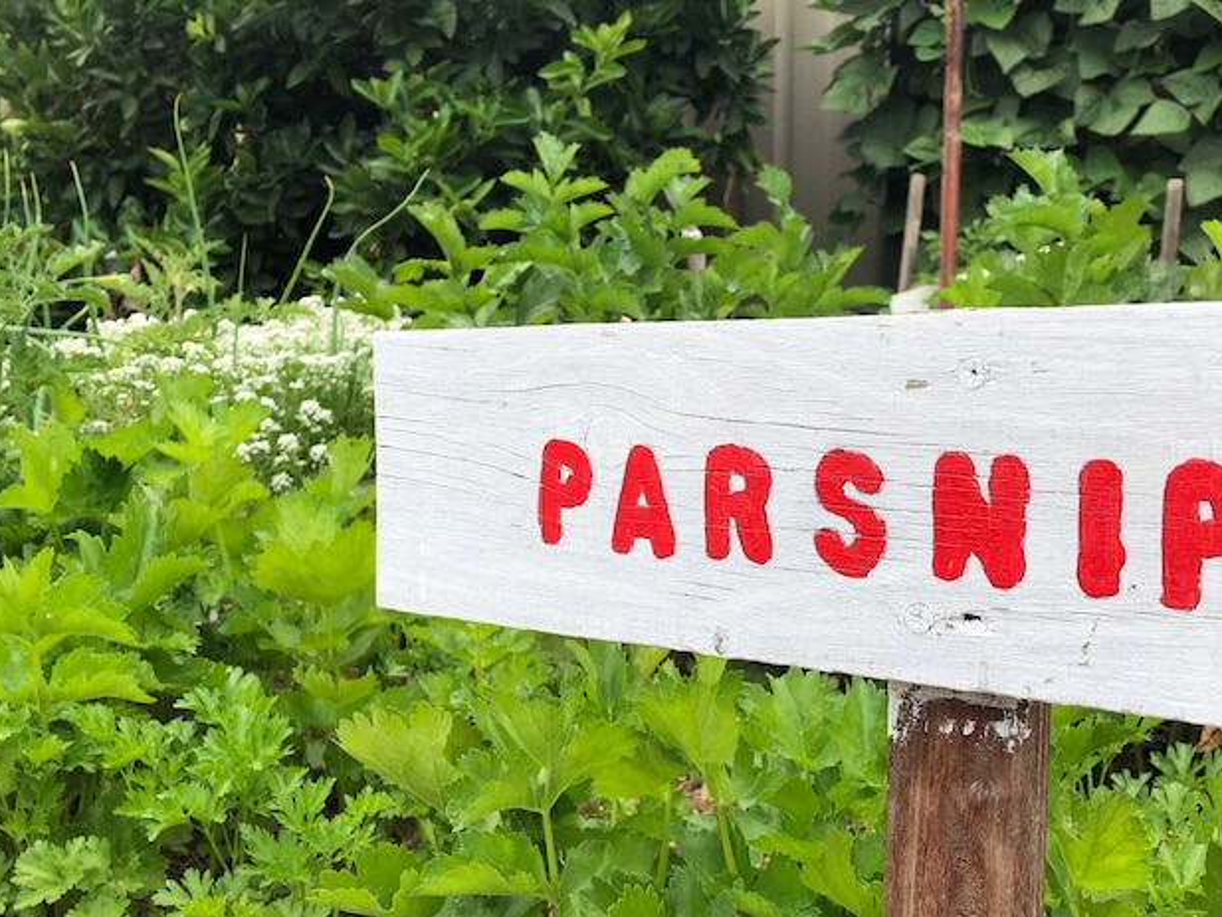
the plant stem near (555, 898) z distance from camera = 0.86 m.
